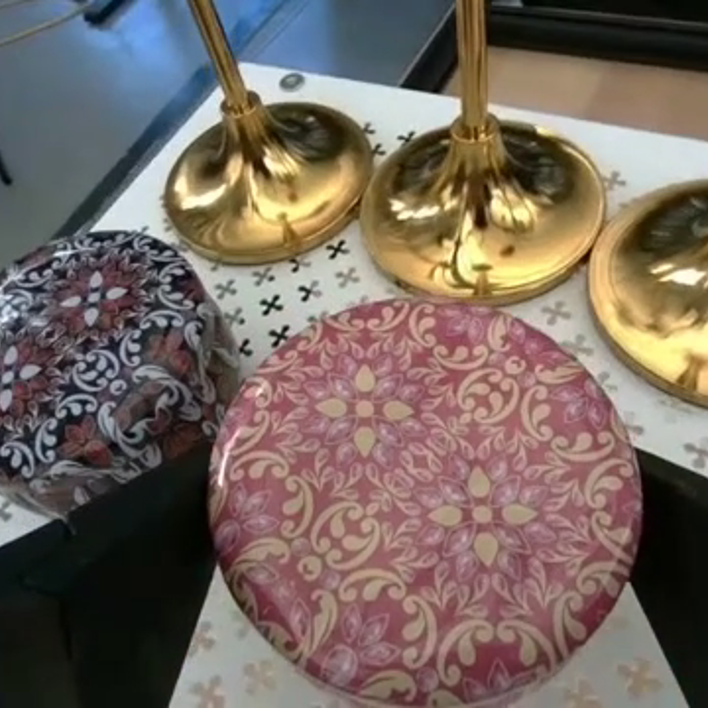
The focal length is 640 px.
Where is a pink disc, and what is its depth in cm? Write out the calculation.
Position in the image: (423, 498)
Edges: (211, 503), (640, 503)
Size in the image = 640 - 211 = 429 px
Physical size ≈ 5.4 cm
Depth = focal length × physical size / size in the image = 640 × 5.4 / 429 = 8.1 cm
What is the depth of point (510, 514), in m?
0.078
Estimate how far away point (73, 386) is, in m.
0.122
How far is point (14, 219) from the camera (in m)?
1.719
